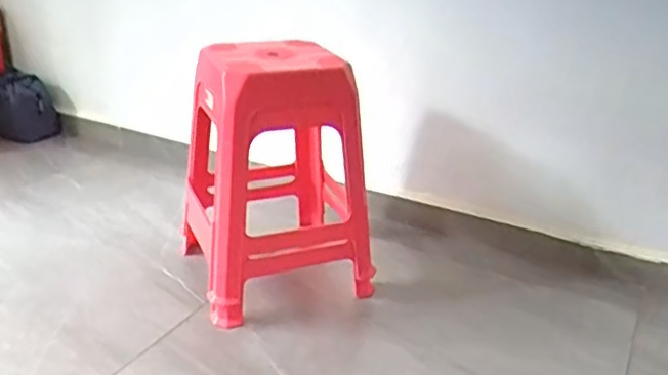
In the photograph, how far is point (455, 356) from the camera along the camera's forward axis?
1.24 metres

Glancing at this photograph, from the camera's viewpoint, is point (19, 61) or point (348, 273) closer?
point (348, 273)

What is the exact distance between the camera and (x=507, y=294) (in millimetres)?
1502

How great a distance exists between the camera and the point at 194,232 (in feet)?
5.03

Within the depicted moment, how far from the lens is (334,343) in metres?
1.28

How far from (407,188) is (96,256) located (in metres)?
0.86

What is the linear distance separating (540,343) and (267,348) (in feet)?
1.81

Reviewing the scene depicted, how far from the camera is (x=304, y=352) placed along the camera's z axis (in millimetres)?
1267

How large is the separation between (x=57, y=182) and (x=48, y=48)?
647 millimetres

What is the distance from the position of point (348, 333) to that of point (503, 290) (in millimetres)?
424

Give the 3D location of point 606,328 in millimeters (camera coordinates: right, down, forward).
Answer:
(604, 313, 1446)

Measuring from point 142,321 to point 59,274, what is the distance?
1.049ft

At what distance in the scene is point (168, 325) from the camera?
1.33 meters

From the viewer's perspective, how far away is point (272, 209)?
5.527 feet

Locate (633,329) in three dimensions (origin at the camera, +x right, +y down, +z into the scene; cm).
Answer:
(66.8, 31.6, 145.3)

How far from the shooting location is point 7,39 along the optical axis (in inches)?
98.41

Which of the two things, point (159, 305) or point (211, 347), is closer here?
point (211, 347)

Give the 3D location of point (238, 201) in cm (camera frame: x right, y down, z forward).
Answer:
(-19.1, 2.8, 130.0)

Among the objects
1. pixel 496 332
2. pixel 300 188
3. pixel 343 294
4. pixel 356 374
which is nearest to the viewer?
pixel 356 374

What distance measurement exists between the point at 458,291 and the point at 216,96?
700mm

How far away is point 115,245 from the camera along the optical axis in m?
1.64

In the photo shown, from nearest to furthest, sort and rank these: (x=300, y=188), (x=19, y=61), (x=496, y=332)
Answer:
1. (x=496, y=332)
2. (x=300, y=188)
3. (x=19, y=61)

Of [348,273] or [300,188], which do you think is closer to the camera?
[348,273]
